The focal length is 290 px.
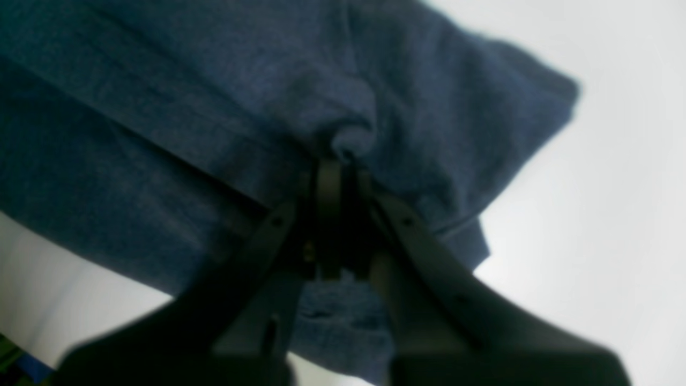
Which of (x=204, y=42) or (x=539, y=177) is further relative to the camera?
(x=539, y=177)

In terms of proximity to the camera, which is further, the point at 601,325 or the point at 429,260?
the point at 601,325

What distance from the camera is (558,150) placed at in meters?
0.184

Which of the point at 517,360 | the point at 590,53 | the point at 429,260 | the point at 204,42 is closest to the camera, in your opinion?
the point at 517,360

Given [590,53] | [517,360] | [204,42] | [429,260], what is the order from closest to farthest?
[517,360] < [429,260] < [204,42] < [590,53]

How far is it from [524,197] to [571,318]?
9.5 cm

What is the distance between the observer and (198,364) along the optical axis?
3.7 cm

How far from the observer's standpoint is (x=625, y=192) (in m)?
0.197

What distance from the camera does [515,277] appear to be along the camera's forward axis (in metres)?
0.194

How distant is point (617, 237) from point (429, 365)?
0.793 ft

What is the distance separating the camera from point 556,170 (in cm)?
18.7

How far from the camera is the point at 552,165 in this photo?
18.6 centimetres

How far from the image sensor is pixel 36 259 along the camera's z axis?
16.7cm

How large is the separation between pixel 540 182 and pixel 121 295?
0.879ft

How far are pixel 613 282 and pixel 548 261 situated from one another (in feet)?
0.180

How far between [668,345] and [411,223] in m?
0.279

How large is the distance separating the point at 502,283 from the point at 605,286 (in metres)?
0.079

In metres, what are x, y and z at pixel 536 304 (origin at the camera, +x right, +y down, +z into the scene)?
(0.131, 0.075, 0.198)

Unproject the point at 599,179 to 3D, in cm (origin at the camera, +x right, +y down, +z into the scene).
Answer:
(17.0, -0.9, 19.3)

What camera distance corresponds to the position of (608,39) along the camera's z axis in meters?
0.176

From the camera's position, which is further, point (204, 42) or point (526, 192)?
point (526, 192)

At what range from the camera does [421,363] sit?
0.121 feet

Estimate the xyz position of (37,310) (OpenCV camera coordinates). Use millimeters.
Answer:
(-184, 70, 173)
